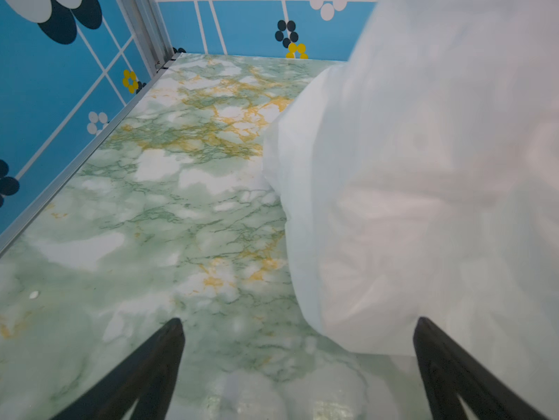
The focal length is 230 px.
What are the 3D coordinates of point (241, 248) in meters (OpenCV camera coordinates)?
(-0.027, 0.026, 0.179)

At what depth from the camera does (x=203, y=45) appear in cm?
40.0

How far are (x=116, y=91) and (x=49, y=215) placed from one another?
0.759ft

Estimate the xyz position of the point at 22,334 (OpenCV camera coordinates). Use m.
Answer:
(-0.152, 0.068, 0.158)

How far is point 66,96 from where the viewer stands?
294 mm

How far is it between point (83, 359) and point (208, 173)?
142 millimetres

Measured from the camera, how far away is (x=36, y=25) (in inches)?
10.09

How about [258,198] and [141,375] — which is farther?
[258,198]

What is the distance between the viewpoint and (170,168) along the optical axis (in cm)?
23.1

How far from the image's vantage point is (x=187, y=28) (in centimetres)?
38.4

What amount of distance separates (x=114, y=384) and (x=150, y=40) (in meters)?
0.467

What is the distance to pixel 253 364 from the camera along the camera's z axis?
139 mm

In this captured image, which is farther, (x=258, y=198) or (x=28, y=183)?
(x=28, y=183)

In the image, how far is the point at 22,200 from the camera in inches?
10.54

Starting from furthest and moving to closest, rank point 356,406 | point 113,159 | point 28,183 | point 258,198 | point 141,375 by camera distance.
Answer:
point 28,183 → point 113,159 → point 258,198 → point 356,406 → point 141,375

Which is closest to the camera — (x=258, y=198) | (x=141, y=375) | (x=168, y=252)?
(x=141, y=375)

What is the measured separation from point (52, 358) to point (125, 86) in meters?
0.354

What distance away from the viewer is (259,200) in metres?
0.203

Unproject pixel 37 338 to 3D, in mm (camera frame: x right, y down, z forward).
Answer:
(-142, 70, 156)

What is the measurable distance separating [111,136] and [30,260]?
0.435 feet

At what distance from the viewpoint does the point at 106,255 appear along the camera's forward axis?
0.603 feet

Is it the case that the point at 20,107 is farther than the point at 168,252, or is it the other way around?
the point at 20,107
